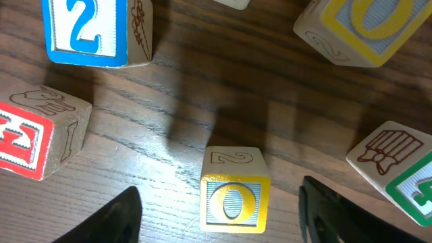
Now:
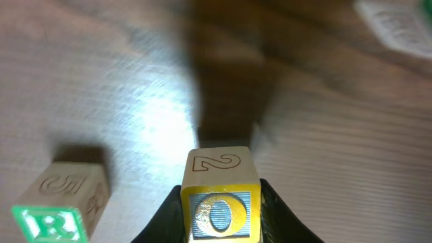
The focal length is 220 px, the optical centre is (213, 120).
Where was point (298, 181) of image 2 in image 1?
out of view
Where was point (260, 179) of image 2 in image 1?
on the gripper
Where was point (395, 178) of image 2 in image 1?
out of view
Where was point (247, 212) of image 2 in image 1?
moved
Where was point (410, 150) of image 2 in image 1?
out of view
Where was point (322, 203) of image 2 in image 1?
out of view
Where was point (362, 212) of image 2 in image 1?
out of view
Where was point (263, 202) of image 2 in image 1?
on the gripper
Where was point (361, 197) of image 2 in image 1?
out of view
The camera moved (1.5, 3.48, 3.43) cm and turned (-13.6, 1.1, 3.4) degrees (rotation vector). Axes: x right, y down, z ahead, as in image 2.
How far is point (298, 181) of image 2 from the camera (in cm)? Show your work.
In image 1: out of view, so can't triangulate
Depth by eye: about 13.6 cm
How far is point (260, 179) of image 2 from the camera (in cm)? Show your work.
In image 1: it moves with the camera, so can't triangulate
Depth by eye: about 9.1 cm
